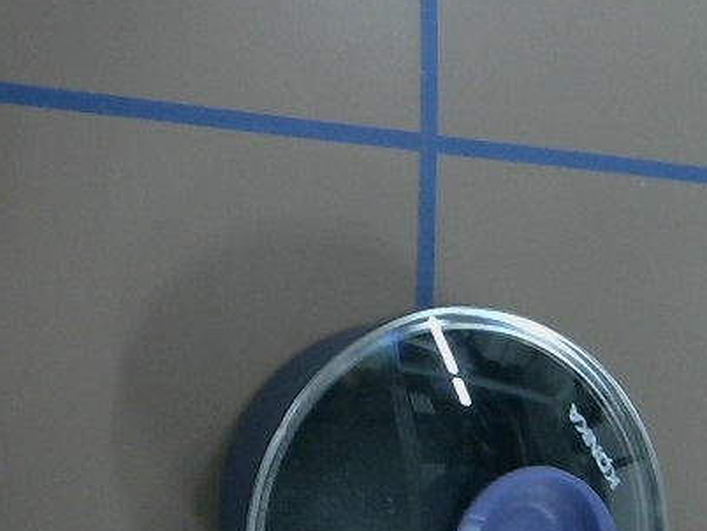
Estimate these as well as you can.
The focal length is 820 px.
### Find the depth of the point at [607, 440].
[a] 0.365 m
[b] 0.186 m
[a] 0.365 m

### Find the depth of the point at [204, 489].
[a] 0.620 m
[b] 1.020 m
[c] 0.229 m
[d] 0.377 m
[d] 0.377 m

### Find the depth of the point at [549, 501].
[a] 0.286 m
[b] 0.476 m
[a] 0.286 m

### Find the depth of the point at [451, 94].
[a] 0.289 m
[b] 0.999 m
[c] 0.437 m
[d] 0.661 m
[c] 0.437 m

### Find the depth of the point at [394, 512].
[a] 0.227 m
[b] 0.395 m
[b] 0.395 m

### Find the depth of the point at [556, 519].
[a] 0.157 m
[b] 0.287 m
[b] 0.287 m

